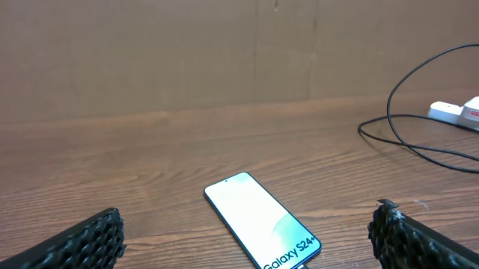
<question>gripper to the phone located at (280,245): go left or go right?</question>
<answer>right</answer>
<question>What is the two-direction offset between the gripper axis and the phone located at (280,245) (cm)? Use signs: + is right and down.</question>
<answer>4.4, 15.1</answer>
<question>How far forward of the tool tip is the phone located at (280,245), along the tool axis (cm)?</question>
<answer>11.3</answer>
